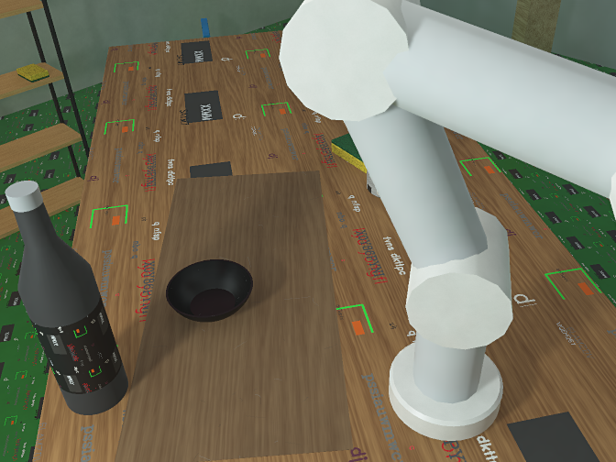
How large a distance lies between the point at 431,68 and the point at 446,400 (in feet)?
1.340

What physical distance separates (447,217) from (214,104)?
0.979 metres

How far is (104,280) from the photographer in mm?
962

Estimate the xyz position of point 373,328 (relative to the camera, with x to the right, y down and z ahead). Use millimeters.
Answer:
(90, 134, 858)

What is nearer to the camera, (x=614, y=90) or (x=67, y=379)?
(x=614, y=90)

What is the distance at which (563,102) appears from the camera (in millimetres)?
416

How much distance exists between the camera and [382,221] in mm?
1056

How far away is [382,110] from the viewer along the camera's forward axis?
1.620 feet

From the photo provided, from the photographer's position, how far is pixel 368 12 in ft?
1.478

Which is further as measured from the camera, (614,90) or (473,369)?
(473,369)

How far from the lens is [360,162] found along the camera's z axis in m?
1.177

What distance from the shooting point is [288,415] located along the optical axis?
75.0cm

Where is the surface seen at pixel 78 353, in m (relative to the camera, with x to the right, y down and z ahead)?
(-0.254, 0.136, 0.703)

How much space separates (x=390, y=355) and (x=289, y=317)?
155 millimetres

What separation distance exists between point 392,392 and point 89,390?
1.165ft

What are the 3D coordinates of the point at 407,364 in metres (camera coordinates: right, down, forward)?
(0.121, 0.163, 0.760)

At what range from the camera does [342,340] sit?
843 mm

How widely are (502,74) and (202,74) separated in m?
1.252

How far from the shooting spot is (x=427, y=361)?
2.257 ft

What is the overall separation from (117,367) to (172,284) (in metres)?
0.168
